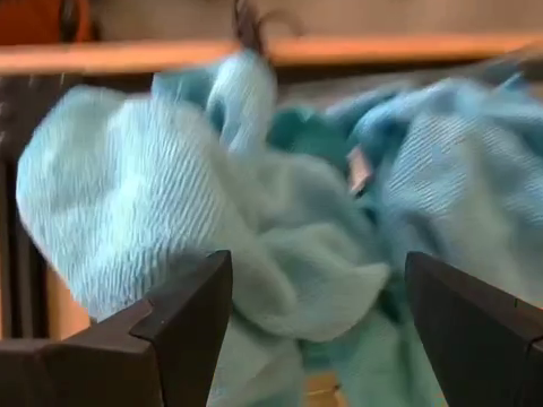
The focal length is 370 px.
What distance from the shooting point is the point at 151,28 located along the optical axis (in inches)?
45.91

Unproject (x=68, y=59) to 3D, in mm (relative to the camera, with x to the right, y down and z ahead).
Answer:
(-152, -108, 282)

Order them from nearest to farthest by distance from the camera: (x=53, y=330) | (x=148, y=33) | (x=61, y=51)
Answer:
(x=53, y=330) → (x=61, y=51) → (x=148, y=33)

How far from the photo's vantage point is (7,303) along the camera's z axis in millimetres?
250

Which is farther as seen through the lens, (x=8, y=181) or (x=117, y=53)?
(x=117, y=53)

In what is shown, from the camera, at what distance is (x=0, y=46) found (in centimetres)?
77.8

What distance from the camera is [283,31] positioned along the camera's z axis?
1.203 metres

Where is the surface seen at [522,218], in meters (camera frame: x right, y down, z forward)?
(0.128, 0.008, 0.179)

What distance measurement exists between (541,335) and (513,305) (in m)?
0.011

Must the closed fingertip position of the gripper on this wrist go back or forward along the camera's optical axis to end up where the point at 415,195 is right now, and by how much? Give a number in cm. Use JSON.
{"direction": "forward", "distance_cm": 6.0}

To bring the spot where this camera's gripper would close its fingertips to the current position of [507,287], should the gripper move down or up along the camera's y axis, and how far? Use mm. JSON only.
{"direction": "down", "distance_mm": 23}

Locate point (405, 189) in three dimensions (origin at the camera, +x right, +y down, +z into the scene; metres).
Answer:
(0.064, -0.007, 0.172)

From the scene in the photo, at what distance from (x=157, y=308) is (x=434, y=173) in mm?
145

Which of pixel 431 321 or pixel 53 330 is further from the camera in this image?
pixel 53 330

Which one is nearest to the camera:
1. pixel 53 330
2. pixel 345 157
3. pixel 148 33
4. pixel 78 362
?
pixel 78 362

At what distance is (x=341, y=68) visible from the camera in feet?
0.963

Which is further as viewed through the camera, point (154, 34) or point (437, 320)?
point (154, 34)

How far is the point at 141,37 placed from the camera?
3.806 feet

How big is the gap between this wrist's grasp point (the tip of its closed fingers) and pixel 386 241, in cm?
8.5

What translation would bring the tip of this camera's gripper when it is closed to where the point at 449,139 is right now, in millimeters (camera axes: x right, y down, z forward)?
(73, -52, 68)

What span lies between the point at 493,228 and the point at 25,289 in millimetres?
291

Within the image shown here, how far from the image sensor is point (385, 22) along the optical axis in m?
1.232

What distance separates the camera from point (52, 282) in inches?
10.30

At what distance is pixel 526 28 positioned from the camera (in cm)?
126.4

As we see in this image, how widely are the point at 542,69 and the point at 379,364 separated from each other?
0.958 ft

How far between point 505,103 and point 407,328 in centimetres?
13.2

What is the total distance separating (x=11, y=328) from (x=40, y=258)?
4.8 cm
